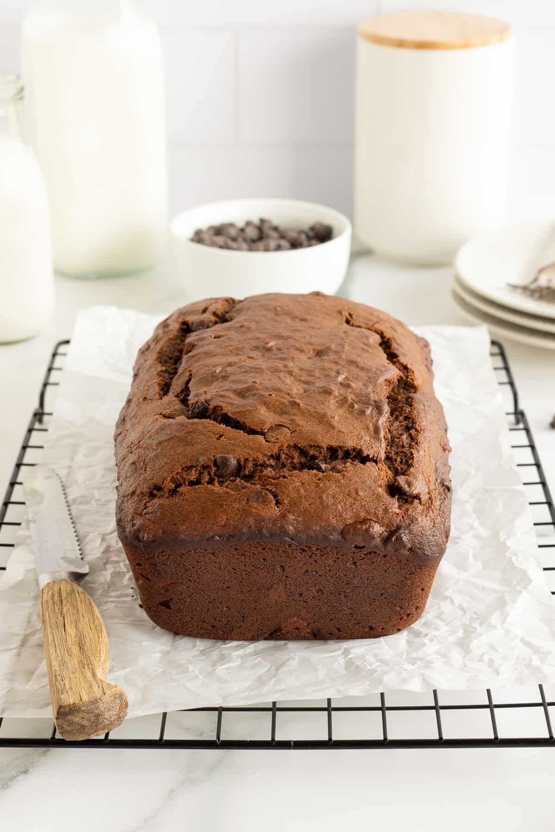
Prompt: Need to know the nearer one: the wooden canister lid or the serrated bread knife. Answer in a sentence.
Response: The serrated bread knife is closer.

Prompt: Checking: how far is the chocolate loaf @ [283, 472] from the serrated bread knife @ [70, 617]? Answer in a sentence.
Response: That's roughly 11.2 centimeters.

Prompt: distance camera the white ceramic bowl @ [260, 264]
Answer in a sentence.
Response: It's roughly 82.6 centimeters from the lens.

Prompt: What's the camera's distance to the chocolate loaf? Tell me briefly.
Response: Approximately 62.2 centimeters.

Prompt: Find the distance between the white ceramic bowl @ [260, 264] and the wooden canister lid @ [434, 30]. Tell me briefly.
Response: 18.9 centimeters or so.

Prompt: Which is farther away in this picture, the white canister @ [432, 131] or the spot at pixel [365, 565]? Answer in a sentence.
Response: The white canister @ [432, 131] lies farther out.

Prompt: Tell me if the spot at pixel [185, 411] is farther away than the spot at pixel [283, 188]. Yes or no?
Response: No

